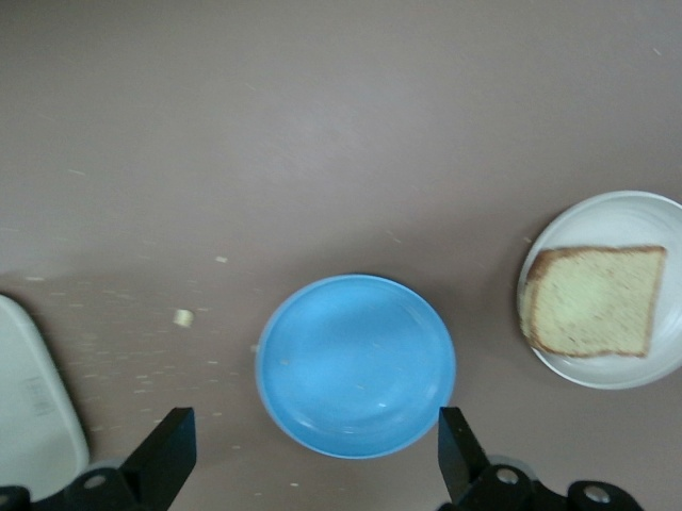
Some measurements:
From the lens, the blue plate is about 0.433 m away.
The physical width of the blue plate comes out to 0.200 m.
